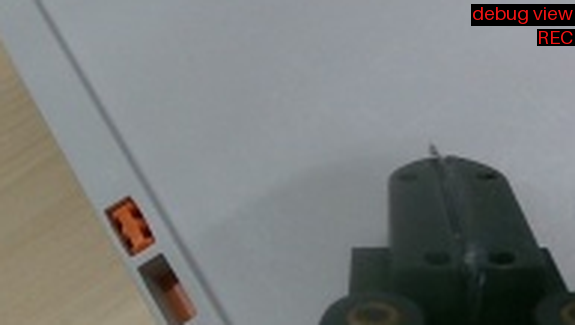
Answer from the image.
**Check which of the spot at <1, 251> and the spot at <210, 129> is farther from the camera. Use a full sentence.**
Out of the spot at <1, 251> and the spot at <210, 129>, the one further from the camera is the spot at <1, 251>.

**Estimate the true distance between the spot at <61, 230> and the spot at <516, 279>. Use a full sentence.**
The actual distance between the spot at <61, 230> and the spot at <516, 279> is close to 258 millimeters.

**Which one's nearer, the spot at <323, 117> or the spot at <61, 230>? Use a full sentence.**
Checking the spot at <323, 117> against the spot at <61, 230>, the one with less depth is the spot at <323, 117>.

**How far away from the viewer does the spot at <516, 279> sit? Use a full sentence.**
The camera is separated from the spot at <516, 279> by 73 millimeters.

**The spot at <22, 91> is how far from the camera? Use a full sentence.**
The range from the camera to the spot at <22, 91> is 325 millimeters.

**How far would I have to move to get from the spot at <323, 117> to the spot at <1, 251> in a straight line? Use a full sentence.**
As the crow flies, the spot at <323, 117> to the spot at <1, 251> is 218 millimeters.

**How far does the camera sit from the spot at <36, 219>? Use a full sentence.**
Measured from the camera, the spot at <36, 219> is 301 millimeters away.

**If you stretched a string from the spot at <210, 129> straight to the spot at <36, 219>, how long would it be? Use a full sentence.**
The direct distance between the spot at <210, 129> and the spot at <36, 219> works out to 197 millimeters.

